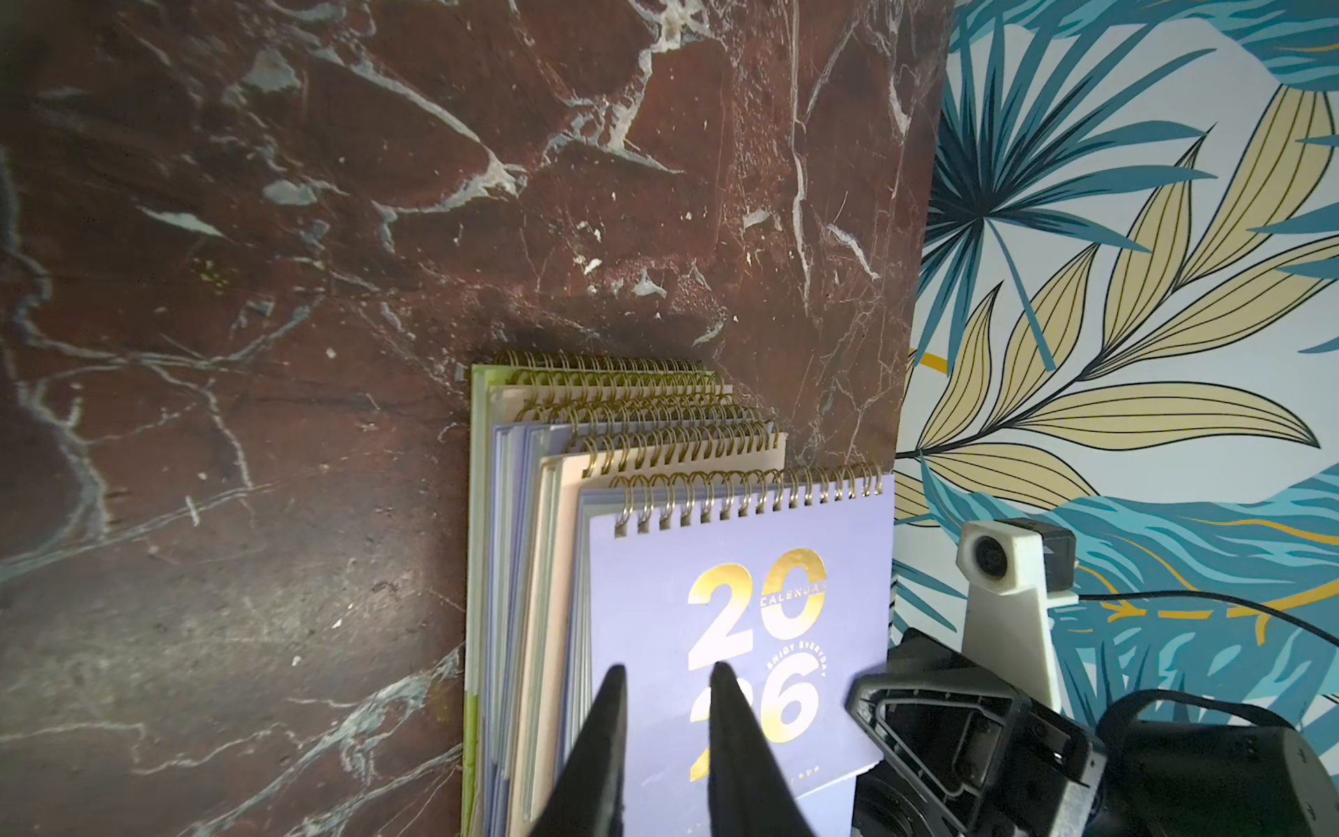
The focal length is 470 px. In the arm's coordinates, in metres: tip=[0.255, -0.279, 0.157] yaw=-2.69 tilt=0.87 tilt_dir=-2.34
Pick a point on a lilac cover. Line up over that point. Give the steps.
Lilac cover: at (648, 626)
Going straight down, the gripper lands at: (405, 502)
Gap right in the image ≈ 0.046 m
Gap up in the image ≈ -0.035 m
Image right, in the arm's axes = (cos(yaw), sin(yaw)) = (cos(-2.69), sin(-2.69)) = (-0.900, -0.436)
Image up, in the arm's axes = (-sin(yaw), cos(yaw)) = (0.436, -0.900)
Move = gap right · image right + gap up · image up = 0.046 · (-0.900, -0.436) + (-0.035) · (0.436, -0.900) = (-0.057, 0.011) m
Target = tip + move = (0.255, -0.279) + (-0.057, 0.011) = (0.198, -0.268) m
Distance to move = √((-0.057)² + 0.011²) = 0.058 m
Already lined up (within 0.02 m)? 0.058 ≥ 0.02, so no
